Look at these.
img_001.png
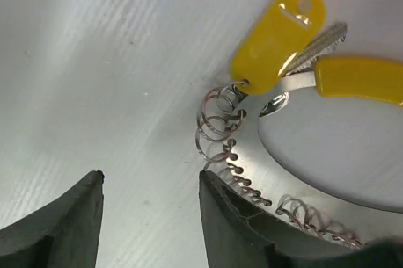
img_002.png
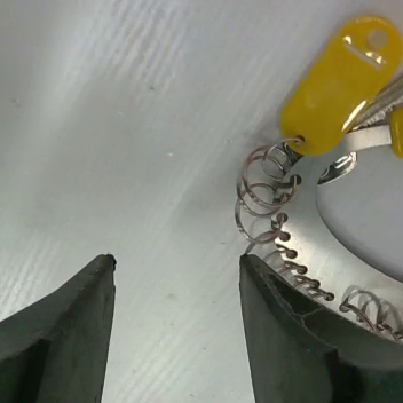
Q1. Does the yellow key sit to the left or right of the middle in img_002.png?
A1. right

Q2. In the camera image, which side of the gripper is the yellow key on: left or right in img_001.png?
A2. right

